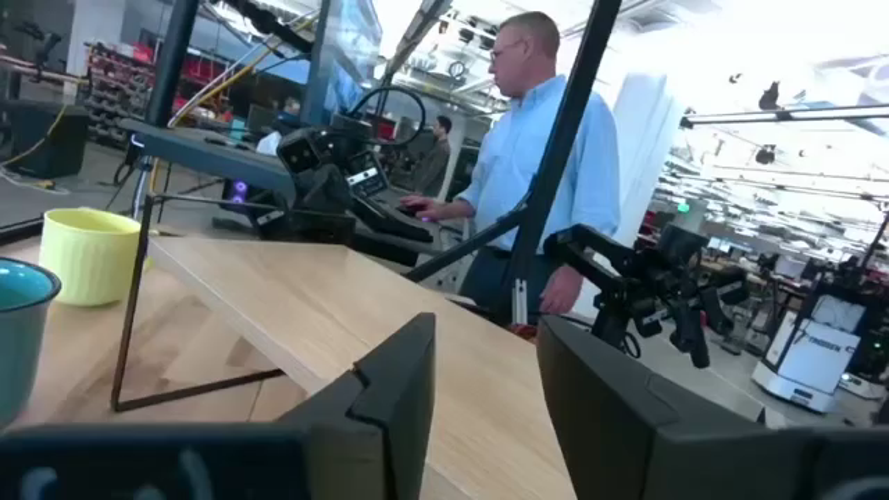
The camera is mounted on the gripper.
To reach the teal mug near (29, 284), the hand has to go left.
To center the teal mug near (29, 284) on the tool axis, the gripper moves 320mm to the left and 77mm down.
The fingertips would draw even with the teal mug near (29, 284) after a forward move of 204mm.
